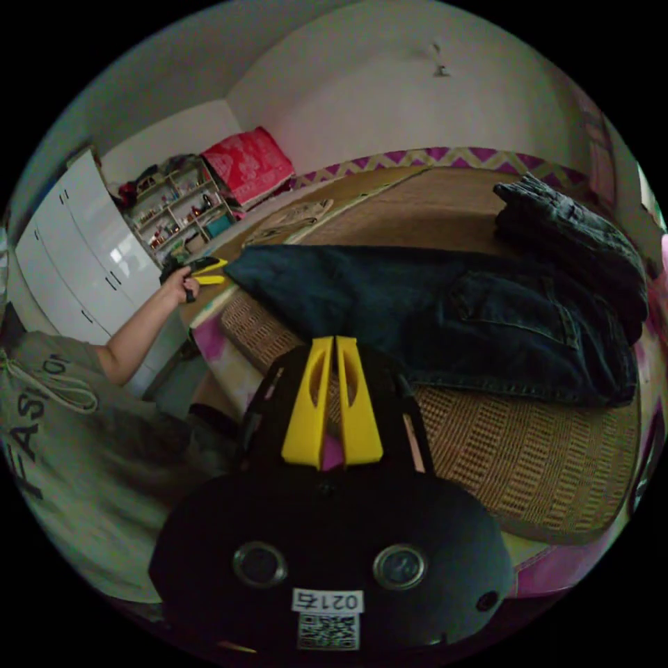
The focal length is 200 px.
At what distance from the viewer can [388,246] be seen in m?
0.482

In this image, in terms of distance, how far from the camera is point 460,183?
797mm

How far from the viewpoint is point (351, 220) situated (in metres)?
0.725

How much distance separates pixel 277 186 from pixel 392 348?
3085 millimetres

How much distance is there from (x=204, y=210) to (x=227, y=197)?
38.5 cm

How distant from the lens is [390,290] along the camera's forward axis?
364 mm

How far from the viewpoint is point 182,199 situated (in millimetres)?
1840

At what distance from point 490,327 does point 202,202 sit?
132.74 inches

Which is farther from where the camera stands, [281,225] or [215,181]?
[215,181]

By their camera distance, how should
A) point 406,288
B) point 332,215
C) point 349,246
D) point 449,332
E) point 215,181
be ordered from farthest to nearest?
point 215,181 > point 332,215 > point 349,246 > point 406,288 > point 449,332

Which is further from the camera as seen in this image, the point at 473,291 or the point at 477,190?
the point at 477,190

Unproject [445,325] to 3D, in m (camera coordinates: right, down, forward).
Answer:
(0.162, -0.021, 0.266)

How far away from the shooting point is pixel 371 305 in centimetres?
34.5

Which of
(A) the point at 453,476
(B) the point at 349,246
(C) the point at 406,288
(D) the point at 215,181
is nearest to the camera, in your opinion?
(A) the point at 453,476

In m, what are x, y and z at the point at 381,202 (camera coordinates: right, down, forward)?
(0.217, -0.643, 0.792)

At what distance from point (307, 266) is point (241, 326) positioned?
9.83 inches

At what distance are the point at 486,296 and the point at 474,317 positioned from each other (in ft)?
0.181

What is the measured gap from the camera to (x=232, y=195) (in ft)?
6.679

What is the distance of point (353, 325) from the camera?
1.047 ft

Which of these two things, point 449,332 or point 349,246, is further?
point 349,246

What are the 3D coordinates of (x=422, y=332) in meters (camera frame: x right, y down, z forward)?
(0.125, -0.010, 0.272)

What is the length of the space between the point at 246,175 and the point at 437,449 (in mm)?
3244

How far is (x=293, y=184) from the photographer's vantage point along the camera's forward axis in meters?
2.428
